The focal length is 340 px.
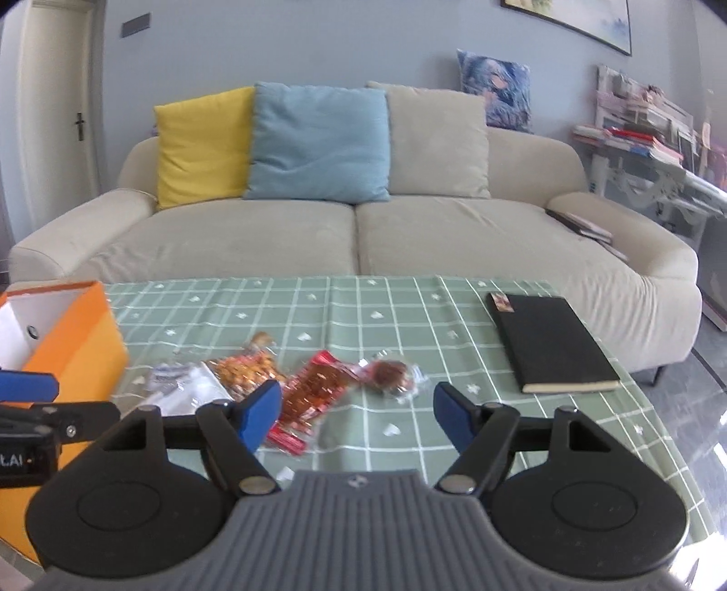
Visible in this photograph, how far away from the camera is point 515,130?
1156 millimetres

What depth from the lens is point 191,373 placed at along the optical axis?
30.9 cm

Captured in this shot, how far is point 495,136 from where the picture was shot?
1089 millimetres

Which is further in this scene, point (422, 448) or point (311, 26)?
point (311, 26)

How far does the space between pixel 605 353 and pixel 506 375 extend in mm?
171

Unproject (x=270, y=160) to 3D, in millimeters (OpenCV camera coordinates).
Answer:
(-266, -439, 939)

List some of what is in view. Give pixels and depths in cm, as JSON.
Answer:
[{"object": "sweet", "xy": [391, 373], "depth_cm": 32.4}, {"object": "red packet", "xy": [314, 393], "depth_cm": 31.9}, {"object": "beige sofa", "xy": [355, 227], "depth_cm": 80.9}]

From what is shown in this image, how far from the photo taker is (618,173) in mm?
1104

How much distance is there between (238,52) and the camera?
1.035 meters

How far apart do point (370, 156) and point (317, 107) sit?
0.232 metres

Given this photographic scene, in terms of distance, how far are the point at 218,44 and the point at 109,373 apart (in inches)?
54.41

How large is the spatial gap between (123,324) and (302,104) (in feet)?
2.689

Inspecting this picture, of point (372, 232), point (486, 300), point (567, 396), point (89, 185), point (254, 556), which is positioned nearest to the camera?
point (254, 556)

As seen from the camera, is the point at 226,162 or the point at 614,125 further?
the point at 614,125

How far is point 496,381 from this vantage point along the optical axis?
1.147ft

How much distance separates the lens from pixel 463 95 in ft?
3.258

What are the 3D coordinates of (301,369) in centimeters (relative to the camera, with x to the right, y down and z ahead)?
(-6.0, 6.6, 35.1)

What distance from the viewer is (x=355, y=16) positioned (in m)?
0.988
